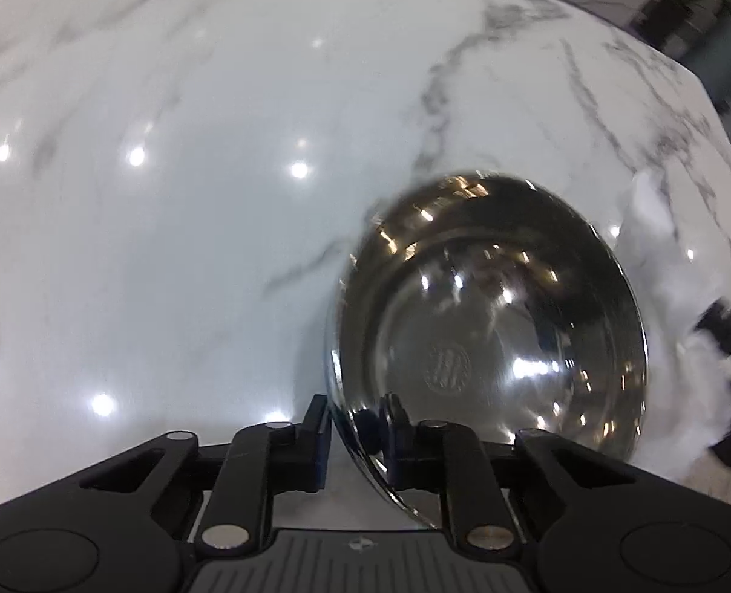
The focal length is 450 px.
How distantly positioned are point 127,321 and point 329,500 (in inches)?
4.82

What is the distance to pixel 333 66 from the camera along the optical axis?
26.6cm

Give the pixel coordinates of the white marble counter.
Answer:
(138,229)

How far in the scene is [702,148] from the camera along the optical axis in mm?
369

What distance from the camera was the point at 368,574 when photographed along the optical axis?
5.2 centimetres

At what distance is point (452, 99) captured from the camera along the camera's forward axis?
11.06 inches

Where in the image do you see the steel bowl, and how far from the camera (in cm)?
[489,320], 18.8 cm

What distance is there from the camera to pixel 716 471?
9.65 inches

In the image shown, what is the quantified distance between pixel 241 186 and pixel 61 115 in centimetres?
13.0

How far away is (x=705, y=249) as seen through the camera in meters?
0.31

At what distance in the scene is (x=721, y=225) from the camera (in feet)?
1.09

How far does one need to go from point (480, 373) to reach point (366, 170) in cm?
12.9

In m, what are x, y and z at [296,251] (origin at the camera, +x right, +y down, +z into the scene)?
(-0.034, -0.022, 0.219)

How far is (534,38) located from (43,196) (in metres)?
0.40

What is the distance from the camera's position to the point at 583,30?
0.38 m

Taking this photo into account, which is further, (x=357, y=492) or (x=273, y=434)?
(x=357, y=492)

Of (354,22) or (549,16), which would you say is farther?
(549,16)

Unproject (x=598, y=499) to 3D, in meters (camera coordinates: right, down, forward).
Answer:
(0.040, 0.035, 0.064)
